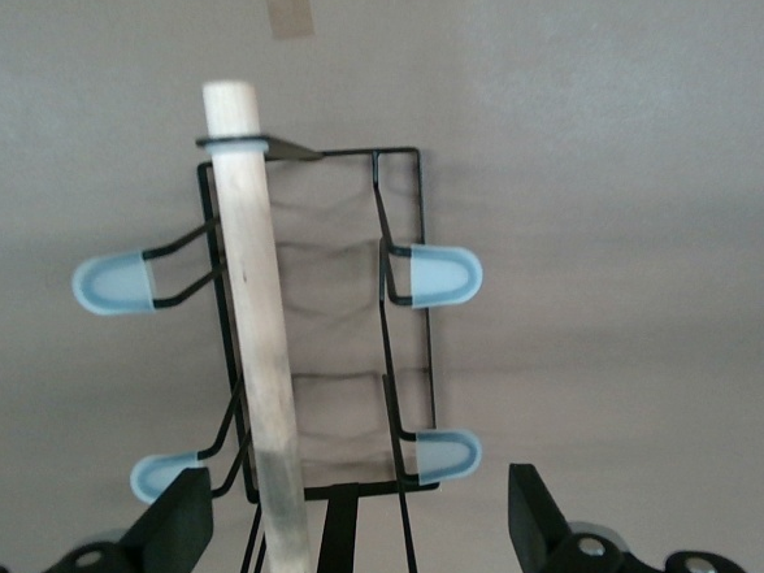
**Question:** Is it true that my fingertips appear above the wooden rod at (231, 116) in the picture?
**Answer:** No

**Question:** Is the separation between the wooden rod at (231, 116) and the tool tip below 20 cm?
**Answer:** Yes

